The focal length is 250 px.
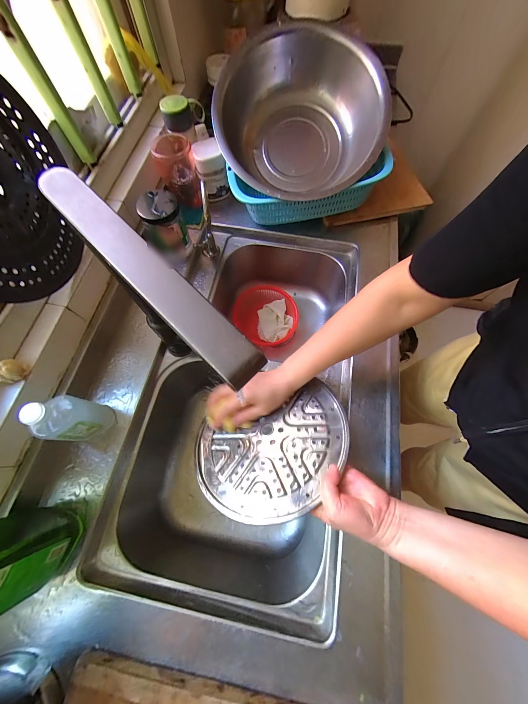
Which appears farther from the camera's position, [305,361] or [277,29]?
[277,29]

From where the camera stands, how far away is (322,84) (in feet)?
1.736

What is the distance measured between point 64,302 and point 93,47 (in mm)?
557

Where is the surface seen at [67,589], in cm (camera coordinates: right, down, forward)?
(-28.7, 34.7, 36.2)

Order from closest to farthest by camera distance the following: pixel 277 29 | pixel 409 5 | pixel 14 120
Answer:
1. pixel 14 120
2. pixel 277 29
3. pixel 409 5

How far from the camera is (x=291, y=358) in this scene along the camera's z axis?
41.9 cm

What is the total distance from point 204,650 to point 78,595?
19.6 cm

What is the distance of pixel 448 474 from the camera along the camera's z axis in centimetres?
49.1

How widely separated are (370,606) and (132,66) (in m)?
1.057

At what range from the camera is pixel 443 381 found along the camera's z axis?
462 millimetres

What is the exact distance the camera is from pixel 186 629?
351mm

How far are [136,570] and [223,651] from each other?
16.7cm

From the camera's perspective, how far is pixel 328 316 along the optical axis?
2.317ft

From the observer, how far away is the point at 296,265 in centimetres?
67.0

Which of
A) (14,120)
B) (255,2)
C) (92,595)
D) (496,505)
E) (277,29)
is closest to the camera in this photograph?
(14,120)

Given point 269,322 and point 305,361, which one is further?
point 269,322

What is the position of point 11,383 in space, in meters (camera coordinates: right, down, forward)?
(-0.359, 0.045, 0.352)

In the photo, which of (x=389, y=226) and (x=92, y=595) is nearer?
(x=92, y=595)

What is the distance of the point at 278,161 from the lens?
1.984 ft

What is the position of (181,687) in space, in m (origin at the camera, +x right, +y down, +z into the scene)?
(-0.103, 0.419, 0.309)

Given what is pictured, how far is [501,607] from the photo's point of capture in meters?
0.226

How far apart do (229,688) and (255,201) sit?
0.766 metres

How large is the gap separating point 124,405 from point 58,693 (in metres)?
0.366
